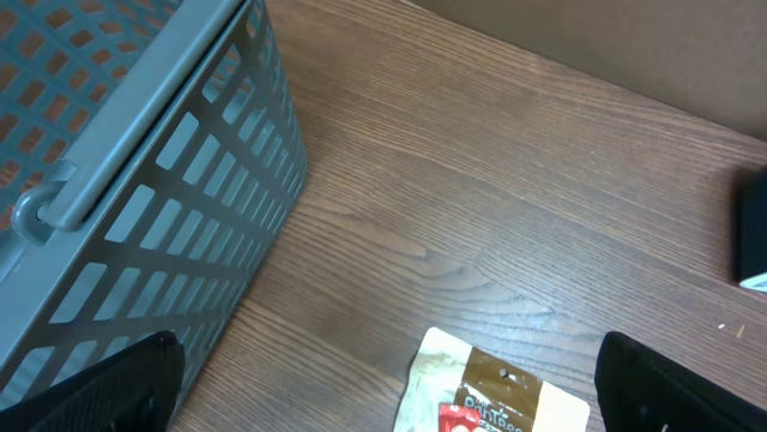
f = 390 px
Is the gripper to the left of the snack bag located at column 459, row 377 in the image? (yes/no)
Yes.
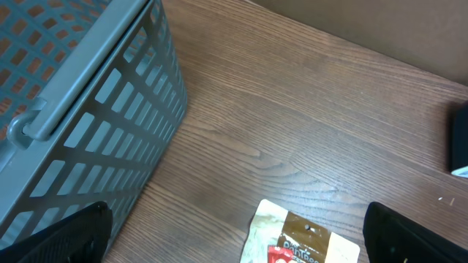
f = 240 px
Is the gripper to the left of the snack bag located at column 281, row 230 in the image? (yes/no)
Yes.
